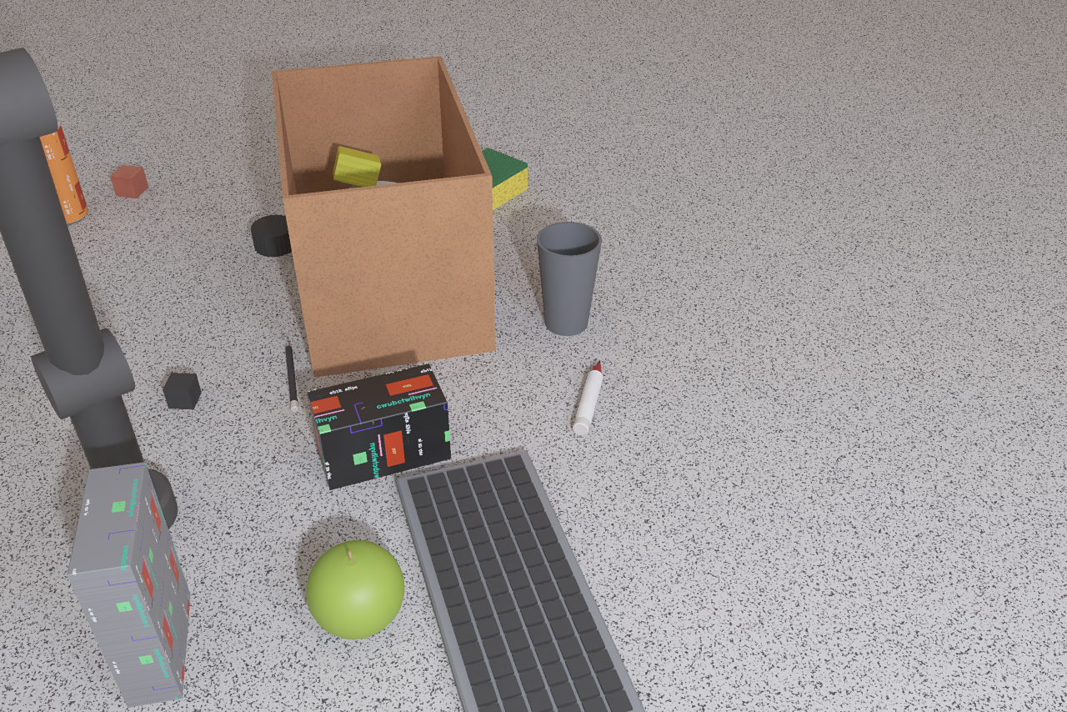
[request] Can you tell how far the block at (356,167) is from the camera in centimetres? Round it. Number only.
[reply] 113
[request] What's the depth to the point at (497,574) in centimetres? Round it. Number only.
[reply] 84
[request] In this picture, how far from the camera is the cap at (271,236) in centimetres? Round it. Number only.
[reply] 123
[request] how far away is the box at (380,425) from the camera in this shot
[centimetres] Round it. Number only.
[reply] 91
